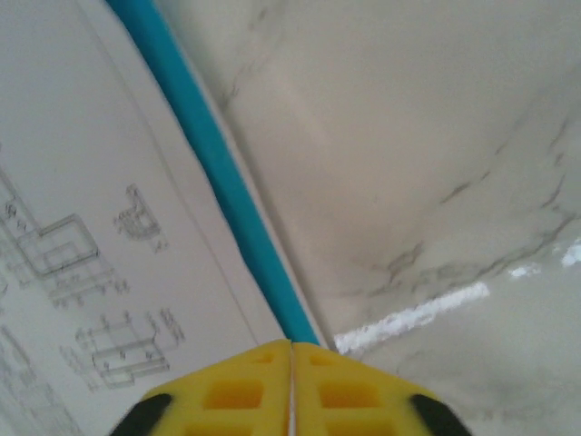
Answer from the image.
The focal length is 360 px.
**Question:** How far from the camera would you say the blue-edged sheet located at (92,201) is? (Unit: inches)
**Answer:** Maybe 5.3 inches.

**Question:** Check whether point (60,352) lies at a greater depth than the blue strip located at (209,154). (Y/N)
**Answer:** Y

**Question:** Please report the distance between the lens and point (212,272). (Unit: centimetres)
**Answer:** The camera is 13.1 centimetres from point (212,272).

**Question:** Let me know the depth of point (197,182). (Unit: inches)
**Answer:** Roughly 4.7 inches.

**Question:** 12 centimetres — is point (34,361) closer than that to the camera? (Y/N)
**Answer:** N

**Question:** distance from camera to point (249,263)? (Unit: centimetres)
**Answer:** Somewhere near 12.5 centimetres.

